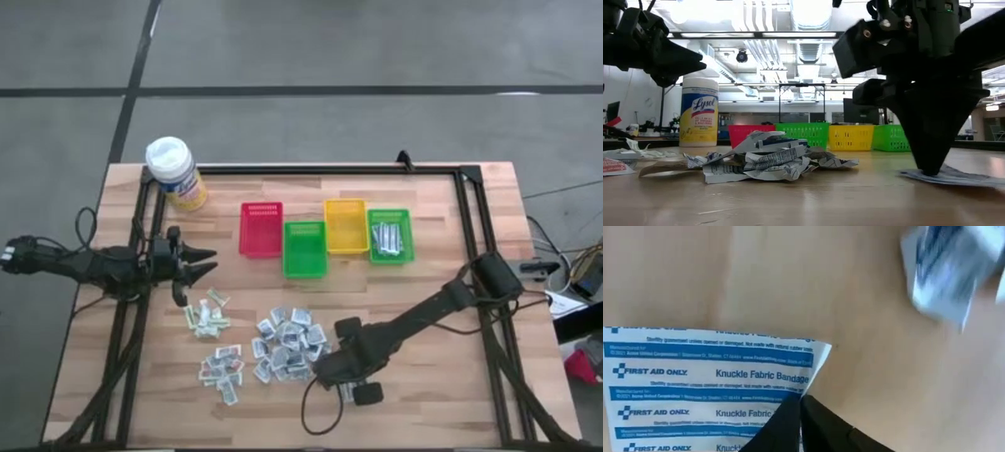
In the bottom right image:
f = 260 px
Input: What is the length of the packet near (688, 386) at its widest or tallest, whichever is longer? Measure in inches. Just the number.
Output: 3.0
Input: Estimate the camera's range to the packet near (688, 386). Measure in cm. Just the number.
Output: 9.6
